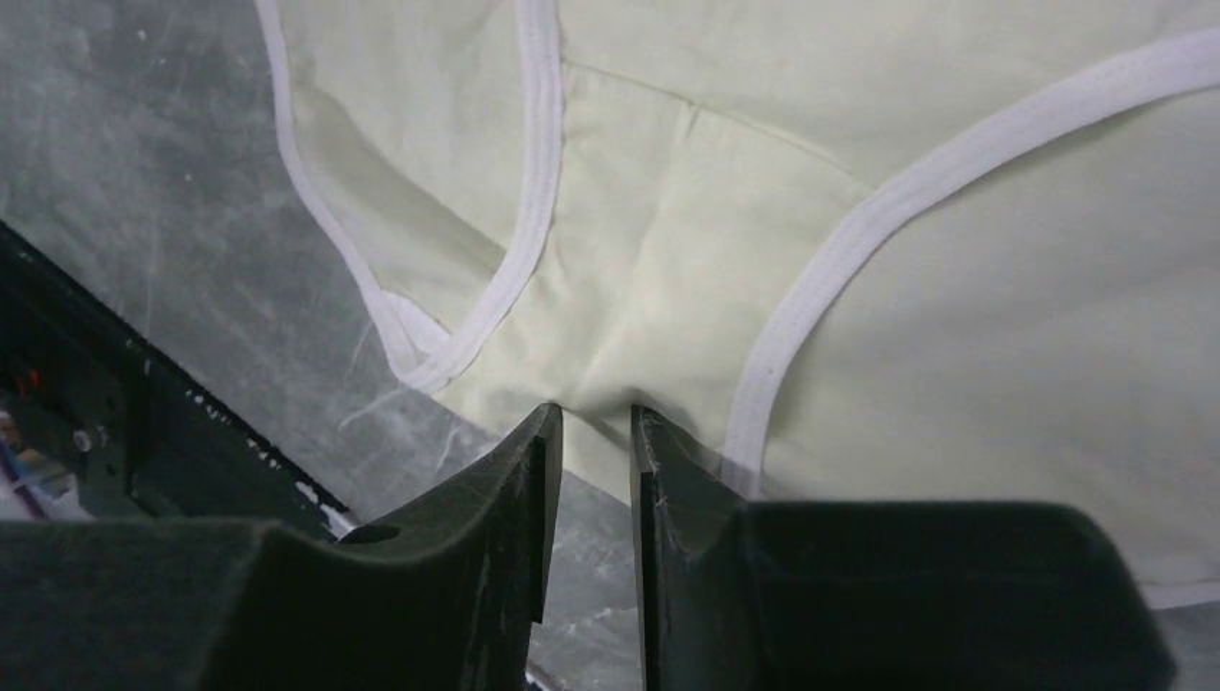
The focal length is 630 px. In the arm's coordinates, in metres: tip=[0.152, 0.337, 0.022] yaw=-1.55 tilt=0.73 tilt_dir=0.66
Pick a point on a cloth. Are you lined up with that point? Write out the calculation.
Cloth: at (823, 223)
Spot straight below the gripper: (609, 412)
Error right in the picture ~ 0.046 m
Error up in the picture ~ 0.048 m
Picture right, in the arm's axes = (cos(yaw), sin(yaw)) = (cos(-1.55), sin(-1.55)) = (0.021, -1.000)
Picture up, in the arm's axes = (-sin(yaw), cos(yaw)) = (1.000, 0.021)
Move = error right * picture right + error up * picture up = 0.046 * (0.021, -1.000) + 0.048 * (1.000, 0.021) = (0.049, -0.045) m
Target = tip + move = (0.152, 0.337) + (0.049, -0.045) = (0.201, 0.292) m
Length of the move = sqrt(0.049**2 + (-0.045)**2) = 0.067 m
Lined up (within 0.02 m)? 0.067 >= 0.02, so no
